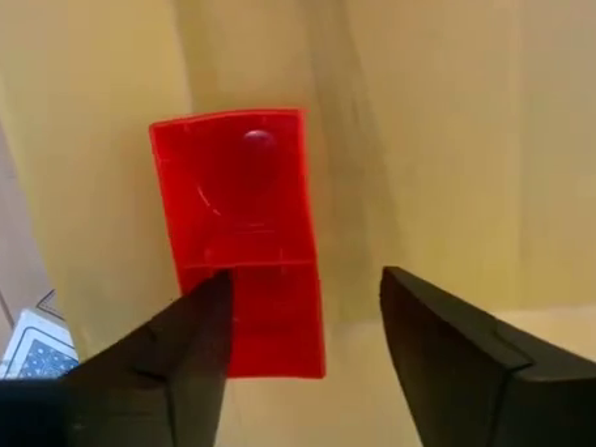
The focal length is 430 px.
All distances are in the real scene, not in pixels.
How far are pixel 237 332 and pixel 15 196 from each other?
91mm

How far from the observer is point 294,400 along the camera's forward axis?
0.157m

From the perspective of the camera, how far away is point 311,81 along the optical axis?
119 millimetres

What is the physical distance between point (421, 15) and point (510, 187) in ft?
0.182

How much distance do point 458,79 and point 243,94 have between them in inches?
2.33

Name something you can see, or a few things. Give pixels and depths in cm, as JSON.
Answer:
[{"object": "red block", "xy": [239, 235], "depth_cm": 9.4}]

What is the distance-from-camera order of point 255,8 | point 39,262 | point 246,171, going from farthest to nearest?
point 39,262 → point 255,8 → point 246,171

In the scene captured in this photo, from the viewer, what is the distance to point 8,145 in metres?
0.127

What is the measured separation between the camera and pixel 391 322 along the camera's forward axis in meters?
0.099

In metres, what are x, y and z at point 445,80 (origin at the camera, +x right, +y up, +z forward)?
(0.040, 0.039, 0.118)

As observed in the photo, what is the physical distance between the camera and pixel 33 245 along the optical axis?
139 mm

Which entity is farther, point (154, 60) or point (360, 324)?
point (360, 324)

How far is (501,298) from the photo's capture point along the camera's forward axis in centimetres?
14.0

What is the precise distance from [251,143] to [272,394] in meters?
0.105

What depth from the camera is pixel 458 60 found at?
0.116m

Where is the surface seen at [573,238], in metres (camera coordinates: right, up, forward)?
(0.083, -0.005, 0.132)

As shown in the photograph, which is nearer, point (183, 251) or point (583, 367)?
point (583, 367)

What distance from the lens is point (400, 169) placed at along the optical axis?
0.415 ft
